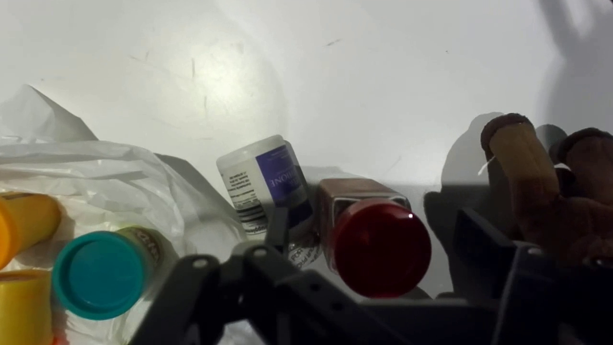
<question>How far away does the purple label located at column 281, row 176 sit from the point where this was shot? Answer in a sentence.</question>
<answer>Along the camera's viewing axis, the purple label located at column 281, row 176 is 214 mm out.</answer>
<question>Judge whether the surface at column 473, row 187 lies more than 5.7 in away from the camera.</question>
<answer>Yes.</answer>
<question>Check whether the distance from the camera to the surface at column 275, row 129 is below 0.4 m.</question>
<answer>Yes.</answer>
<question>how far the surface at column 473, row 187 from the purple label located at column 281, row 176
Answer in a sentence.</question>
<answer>The Euclidean distance from the surface at column 473, row 187 to the purple label located at column 281, row 176 measures 150 mm.</answer>
